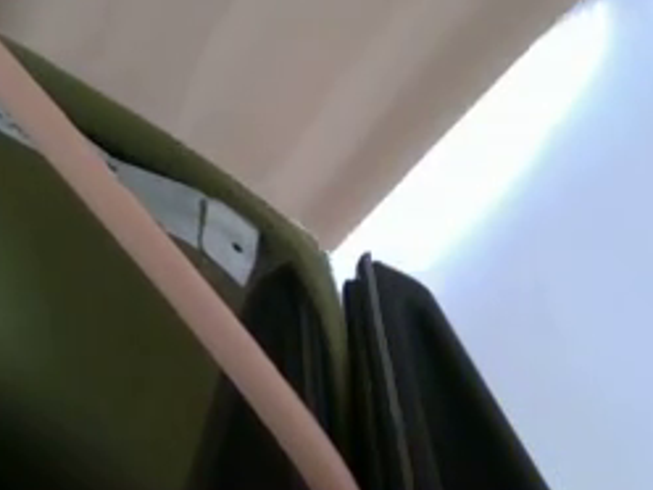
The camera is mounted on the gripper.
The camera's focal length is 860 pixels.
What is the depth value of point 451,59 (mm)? 1012 mm
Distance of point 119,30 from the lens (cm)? 90.9 cm
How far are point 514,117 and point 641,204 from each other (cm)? 18.7 cm
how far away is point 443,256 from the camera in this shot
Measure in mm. 1100 mm
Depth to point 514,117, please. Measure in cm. 101.2 cm
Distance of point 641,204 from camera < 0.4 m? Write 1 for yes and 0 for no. 0
